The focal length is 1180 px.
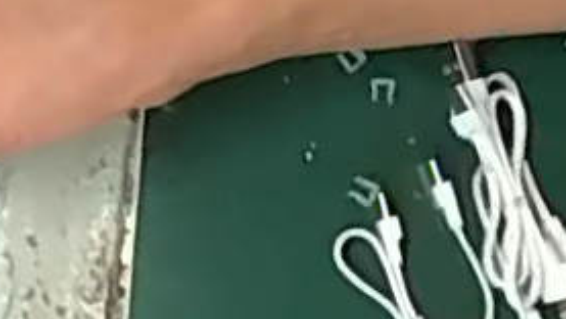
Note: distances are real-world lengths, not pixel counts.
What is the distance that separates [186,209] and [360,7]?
0.284 ft

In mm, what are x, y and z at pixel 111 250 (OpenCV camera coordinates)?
(-51, 27, 356)

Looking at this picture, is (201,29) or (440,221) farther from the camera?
(440,221)

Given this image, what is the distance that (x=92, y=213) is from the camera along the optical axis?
14.01 inches

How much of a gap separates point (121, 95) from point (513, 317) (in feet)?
0.430

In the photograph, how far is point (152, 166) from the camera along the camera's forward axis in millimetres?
356

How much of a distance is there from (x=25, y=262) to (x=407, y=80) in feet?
0.415

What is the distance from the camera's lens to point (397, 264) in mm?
345

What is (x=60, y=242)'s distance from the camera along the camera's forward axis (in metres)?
0.355

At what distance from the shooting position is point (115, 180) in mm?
357

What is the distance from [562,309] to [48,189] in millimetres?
157

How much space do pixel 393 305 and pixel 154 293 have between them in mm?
70

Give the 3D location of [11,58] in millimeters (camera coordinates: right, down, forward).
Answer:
(-65, -24, 284)

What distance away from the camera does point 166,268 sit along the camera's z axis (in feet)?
1.156

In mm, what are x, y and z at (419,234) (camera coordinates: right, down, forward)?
(41, 22, 354)

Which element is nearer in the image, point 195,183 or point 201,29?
point 201,29

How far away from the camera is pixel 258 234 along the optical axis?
35.5 cm

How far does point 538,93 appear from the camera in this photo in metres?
0.360

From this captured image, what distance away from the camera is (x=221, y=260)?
0.353m
